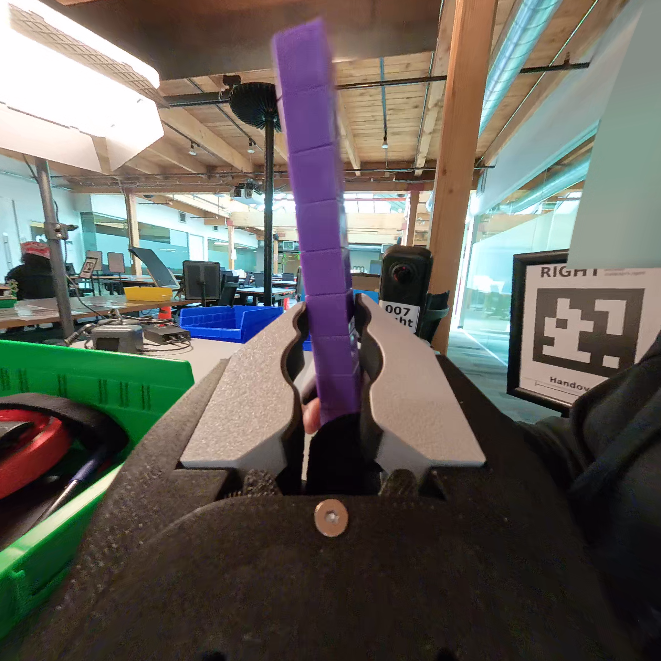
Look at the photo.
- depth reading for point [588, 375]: 0.495 meters
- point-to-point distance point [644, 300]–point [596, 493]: 0.381 meters
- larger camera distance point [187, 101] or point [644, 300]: Point [187, 101]
